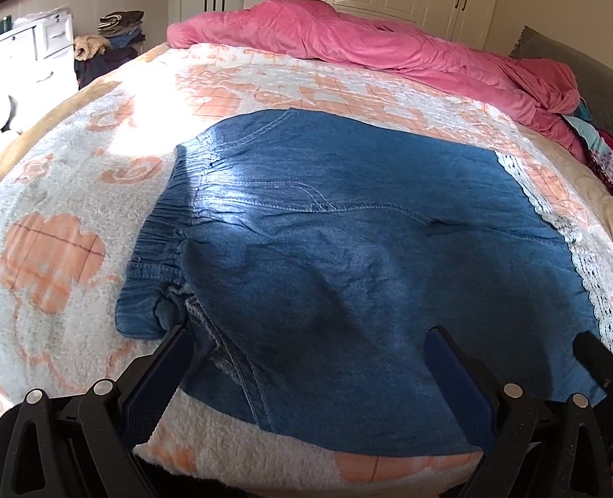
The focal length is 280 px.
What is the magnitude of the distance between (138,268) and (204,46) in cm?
64.9

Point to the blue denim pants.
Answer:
(352, 234)

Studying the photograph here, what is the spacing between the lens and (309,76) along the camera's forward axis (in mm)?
515

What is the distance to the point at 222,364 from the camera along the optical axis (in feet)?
0.427

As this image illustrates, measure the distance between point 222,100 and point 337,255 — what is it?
1.099 feet

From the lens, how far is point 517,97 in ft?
2.265

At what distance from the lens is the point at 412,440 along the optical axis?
0.409 ft

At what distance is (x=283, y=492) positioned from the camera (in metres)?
0.119

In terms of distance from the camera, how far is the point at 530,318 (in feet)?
0.585

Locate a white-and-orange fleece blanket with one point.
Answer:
[54,245]

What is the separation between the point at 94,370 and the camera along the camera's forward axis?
0.421ft

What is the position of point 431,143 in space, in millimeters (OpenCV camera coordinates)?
(176, -149, 354)

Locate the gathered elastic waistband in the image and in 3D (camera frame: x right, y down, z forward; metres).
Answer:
(160,234), at (-0.096, -0.009, 0.168)

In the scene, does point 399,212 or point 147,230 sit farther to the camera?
point 399,212

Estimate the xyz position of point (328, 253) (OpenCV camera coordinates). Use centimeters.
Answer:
(1.4, 0.3, 18.9)

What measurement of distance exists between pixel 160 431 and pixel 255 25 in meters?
0.875

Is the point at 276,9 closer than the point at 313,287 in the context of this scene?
No

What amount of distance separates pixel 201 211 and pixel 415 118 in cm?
41.8

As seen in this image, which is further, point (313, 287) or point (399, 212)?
point (399, 212)

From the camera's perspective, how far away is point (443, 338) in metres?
0.091
